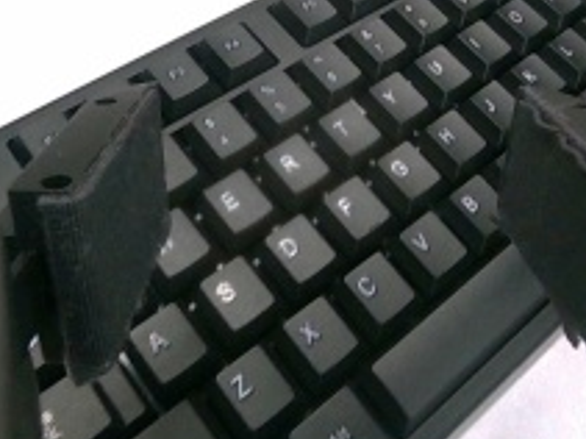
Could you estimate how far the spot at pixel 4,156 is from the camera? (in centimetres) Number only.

15.1

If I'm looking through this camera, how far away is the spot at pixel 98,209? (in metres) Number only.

0.081

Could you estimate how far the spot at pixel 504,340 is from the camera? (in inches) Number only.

5.8

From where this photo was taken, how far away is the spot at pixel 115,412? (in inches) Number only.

5.1

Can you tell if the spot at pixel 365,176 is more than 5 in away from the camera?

yes

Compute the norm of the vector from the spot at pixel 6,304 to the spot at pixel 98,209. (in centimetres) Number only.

1.9

